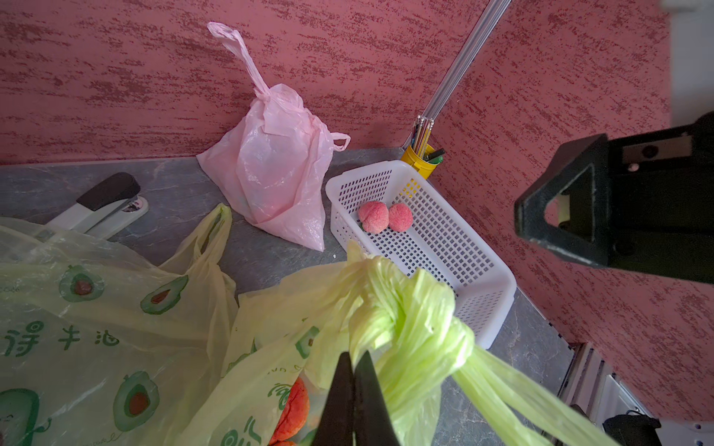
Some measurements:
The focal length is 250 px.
- how far away is the stapler seen at column 105, row 201 from the camera in this shot
No need to be exact.
- 0.32 m
- Quick check: how far is the surface at column 498, row 141 from the tied pink bag seen at column 270, row 174? No need to be exact.
- 0.64 m
- camera to the white perforated basket seen at column 498, row 278 distance pls
No need to be exact.
- 0.50 m
